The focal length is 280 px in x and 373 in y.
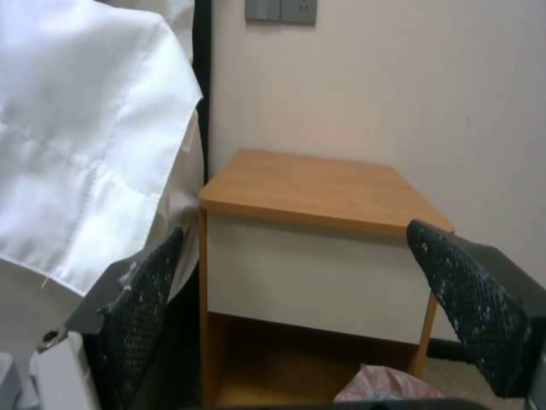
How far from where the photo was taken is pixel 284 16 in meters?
0.66

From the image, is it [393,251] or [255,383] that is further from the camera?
[255,383]

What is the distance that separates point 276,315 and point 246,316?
0.178 feet

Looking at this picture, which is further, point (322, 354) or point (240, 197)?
point (322, 354)

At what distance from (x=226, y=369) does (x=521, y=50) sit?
899 millimetres

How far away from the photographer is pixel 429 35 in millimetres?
647

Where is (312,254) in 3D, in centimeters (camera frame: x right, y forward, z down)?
(6.5, 46.1, 5.8)

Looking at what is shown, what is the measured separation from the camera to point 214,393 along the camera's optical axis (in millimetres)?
600

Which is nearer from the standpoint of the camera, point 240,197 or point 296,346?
point 240,197

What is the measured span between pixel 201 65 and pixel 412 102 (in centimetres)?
53.0

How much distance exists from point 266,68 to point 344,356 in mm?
596

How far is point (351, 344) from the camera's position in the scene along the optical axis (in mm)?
762

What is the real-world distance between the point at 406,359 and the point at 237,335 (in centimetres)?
42.4

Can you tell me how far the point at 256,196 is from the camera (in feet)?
1.50

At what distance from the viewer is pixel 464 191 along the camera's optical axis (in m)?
0.73

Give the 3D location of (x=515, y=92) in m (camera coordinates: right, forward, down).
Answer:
(0.585, 0.665, -0.210)

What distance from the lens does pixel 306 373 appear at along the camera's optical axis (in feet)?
2.24

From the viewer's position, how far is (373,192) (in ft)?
1.75

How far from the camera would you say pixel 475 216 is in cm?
75.0

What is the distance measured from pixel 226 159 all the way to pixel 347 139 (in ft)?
1.07

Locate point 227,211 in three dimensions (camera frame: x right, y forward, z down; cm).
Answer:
(-7.3, 44.1, 0.4)
